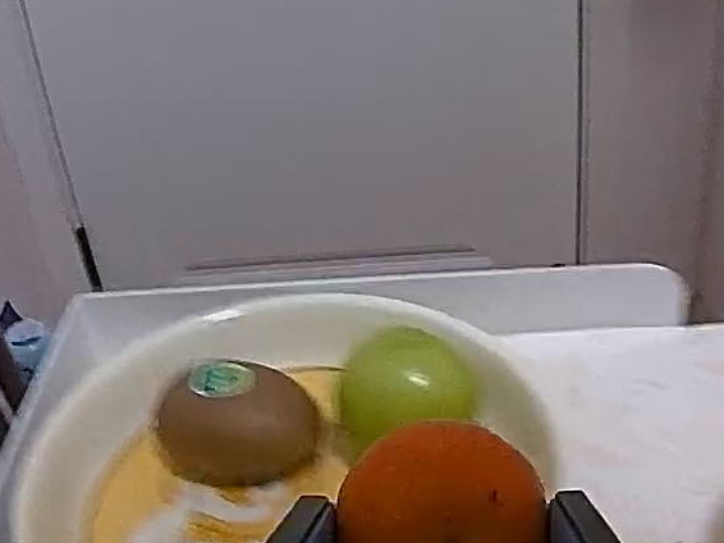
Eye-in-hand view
From the camera's view, relative to the cream bowl at (49, 438), the green apple at (406, 386) is on the right.
The horizontal direction the cream bowl at (49, 438) must move in the image to reach the kiwi at (239, 424) is right.
